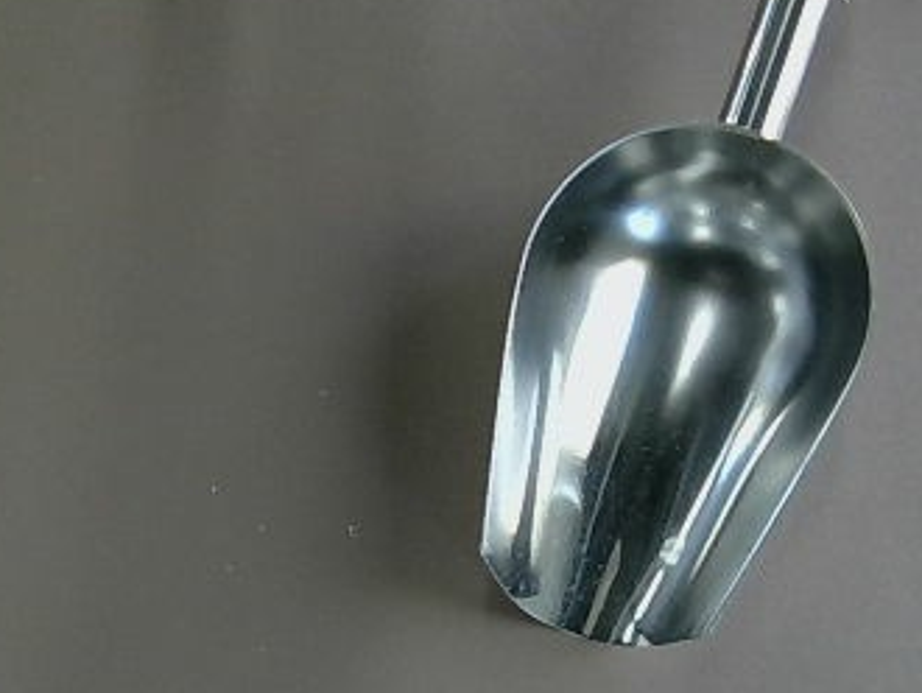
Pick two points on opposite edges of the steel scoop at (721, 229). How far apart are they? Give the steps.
True size ≈ 8.7 cm
Endpoints: (549, 202), (866, 253)
Apparent size = √((866 - 549)² + (253 - 202)²) = 321 px
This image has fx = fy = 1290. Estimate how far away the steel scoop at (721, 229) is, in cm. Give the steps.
Distance = focal length × true size / apparent size = 1290 × 8.7 / 321 = 35.0 cm
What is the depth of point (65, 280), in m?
0.398
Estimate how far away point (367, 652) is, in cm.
38.3
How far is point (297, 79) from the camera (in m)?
0.404
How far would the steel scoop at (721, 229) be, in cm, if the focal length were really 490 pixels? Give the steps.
Distance = focal length × true size / apparent size = 490 × 8.7 / 321 = 13.3 cm
